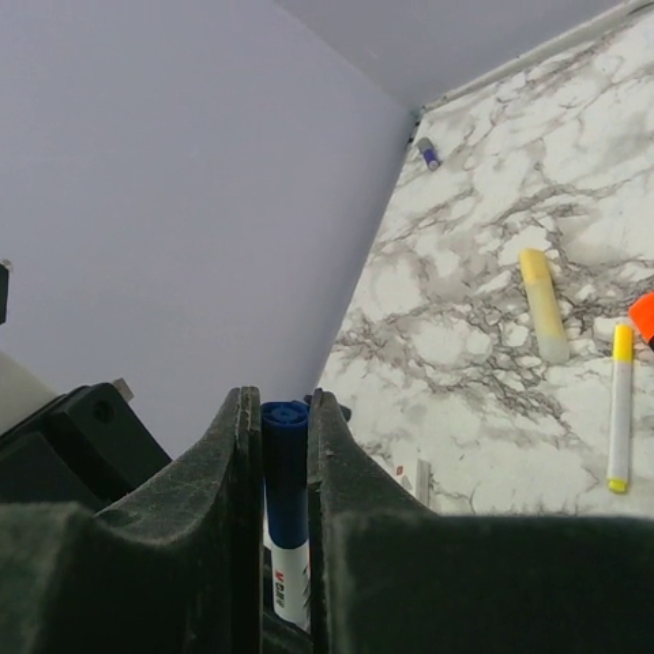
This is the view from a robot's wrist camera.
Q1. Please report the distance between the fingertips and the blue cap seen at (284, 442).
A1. Approximately 21 millimetres.

